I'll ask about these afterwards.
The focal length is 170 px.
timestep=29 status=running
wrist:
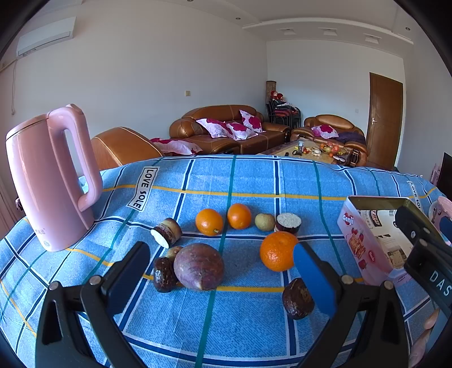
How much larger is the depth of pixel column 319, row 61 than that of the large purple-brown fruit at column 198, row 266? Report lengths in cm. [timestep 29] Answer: 246.9 cm
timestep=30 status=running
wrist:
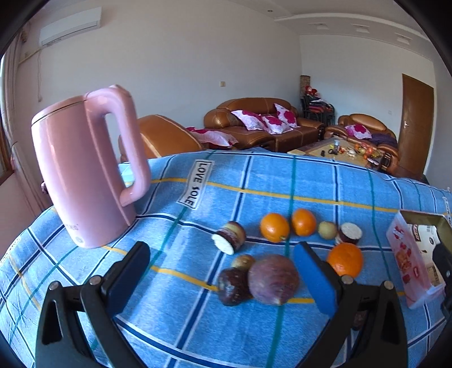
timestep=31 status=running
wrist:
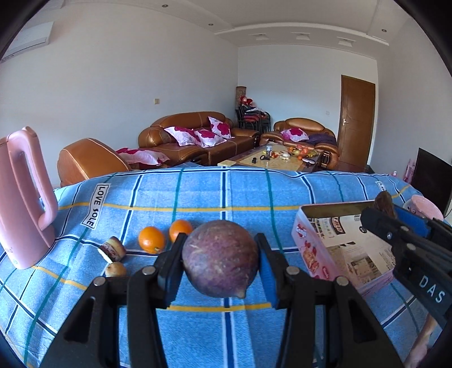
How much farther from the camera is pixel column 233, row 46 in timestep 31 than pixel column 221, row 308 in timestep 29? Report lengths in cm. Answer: 308.0 cm
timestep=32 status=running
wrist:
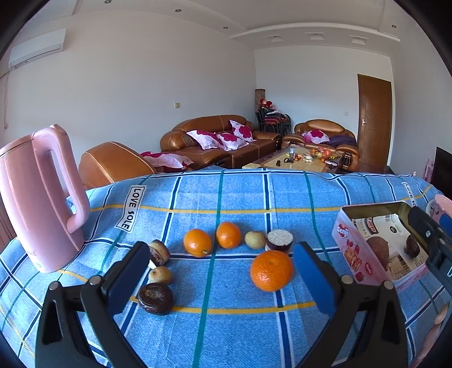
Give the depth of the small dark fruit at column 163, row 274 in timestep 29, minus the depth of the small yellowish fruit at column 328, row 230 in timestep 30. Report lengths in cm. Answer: -4.8 cm
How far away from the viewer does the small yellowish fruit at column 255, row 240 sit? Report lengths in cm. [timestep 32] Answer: 21.5 cm
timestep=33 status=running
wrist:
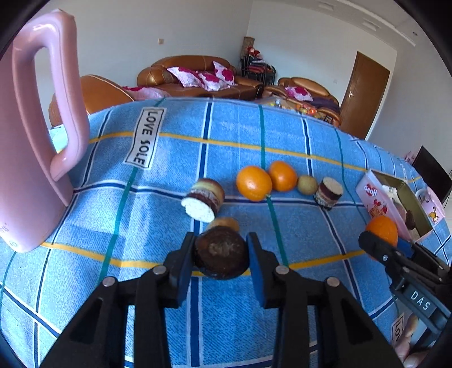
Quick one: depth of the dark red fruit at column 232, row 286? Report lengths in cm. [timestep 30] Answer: 13.3 cm
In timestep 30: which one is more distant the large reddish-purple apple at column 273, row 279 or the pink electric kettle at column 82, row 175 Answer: the pink electric kettle
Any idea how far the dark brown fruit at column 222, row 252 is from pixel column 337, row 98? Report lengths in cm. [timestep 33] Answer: 434.0 cm
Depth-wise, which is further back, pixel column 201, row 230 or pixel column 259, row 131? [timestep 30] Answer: pixel column 259, row 131
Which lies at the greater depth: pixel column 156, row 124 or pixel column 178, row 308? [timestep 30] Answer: pixel column 156, row 124
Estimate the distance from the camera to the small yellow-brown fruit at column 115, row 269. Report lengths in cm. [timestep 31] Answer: 16.1 cm
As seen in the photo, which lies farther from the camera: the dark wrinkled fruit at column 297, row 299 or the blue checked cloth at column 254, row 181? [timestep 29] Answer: the blue checked cloth
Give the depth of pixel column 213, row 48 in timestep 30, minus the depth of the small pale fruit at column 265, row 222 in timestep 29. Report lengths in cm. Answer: 164.6 cm
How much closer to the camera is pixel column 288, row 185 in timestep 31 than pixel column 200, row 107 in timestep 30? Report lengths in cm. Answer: 192.2 cm
